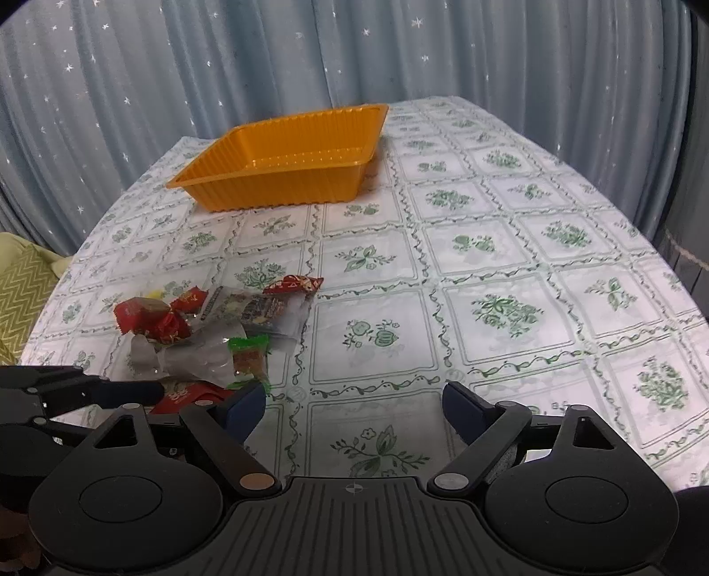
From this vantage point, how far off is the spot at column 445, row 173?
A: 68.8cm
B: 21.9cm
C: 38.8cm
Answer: C
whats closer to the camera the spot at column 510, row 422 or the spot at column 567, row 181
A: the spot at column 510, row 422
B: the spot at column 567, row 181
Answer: A
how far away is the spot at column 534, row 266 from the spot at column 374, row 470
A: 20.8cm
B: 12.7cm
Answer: A
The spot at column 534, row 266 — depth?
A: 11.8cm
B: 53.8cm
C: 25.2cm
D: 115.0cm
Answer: C
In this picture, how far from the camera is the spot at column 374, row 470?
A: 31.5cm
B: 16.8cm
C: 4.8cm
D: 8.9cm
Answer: B
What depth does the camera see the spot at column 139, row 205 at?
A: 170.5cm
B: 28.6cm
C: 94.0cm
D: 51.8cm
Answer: D
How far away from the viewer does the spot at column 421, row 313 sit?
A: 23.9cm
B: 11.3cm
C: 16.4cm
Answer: A
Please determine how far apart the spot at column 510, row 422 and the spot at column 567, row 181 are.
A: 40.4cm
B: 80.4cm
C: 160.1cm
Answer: A
